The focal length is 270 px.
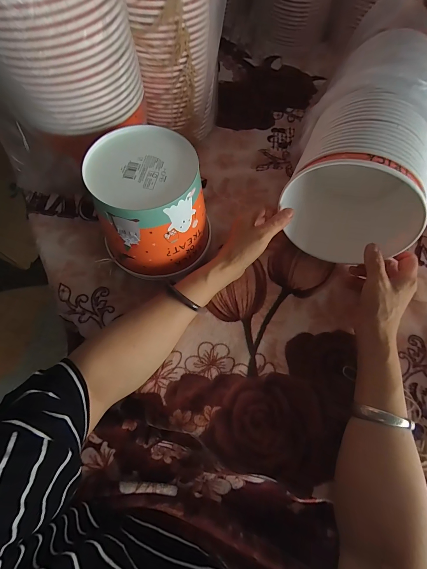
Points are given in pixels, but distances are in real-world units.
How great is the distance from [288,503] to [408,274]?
1.262 ft

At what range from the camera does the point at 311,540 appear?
39.3 centimetres

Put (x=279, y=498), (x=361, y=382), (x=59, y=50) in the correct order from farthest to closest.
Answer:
(x=279, y=498)
(x=361, y=382)
(x=59, y=50)

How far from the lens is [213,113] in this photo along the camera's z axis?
52.4cm

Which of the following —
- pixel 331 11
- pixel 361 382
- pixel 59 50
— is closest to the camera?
pixel 59 50

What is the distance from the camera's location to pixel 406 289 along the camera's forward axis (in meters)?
0.332

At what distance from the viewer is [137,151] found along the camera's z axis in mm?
329

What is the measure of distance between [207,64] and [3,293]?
4.377 feet

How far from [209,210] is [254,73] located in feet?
1.340

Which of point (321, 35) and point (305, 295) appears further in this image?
point (321, 35)

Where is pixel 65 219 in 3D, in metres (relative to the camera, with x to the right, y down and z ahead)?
(-0.243, -0.107, 0.451)

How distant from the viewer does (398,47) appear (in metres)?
0.377

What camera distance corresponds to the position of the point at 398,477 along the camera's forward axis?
26.9cm

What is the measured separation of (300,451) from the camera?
32.6 centimetres

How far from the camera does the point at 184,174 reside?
1.022ft

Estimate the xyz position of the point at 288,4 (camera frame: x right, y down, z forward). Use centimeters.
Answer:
(15.9, -59.7, 57.8)

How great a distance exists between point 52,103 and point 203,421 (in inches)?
15.34

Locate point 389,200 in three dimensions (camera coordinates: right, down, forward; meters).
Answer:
(0.275, -0.131, 0.423)

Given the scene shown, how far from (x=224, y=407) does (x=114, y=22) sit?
17.49 inches

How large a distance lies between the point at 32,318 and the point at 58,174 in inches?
48.81

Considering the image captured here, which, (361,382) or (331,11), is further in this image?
(331,11)

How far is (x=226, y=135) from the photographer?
21.00 inches

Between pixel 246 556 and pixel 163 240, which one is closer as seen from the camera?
pixel 163 240
